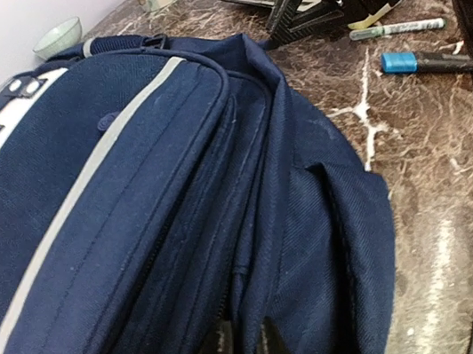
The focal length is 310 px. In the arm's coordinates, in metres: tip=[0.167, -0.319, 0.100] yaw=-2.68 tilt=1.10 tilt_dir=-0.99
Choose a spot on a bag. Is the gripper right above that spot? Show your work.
Bag: at (156, 193)
Where the gripper would land: (244, 329)
Error right in the picture ≈ -0.032 m
Error up in the picture ≈ 0.050 m
Picture right, in the arm's axes = (cos(yaw), sin(yaw)) = (cos(-2.68), sin(-2.68)) = (-0.895, -0.445)
Picture up, in the arm's axes = (-sin(yaw), cos(yaw)) = (0.445, -0.895)
Move = error right * picture right + error up * picture up = -0.032 * (-0.895, -0.445) + 0.050 * (0.445, -0.895) = (0.051, -0.031) m
Goal = tip + move = (0.167, -0.319) + (0.051, -0.031) = (0.218, -0.350) m
Length of the move = sqrt(0.051^2 + (-0.031)^2) = 0.060 m
Lined up (within 0.02 m)? 0.060 >= 0.02, so no
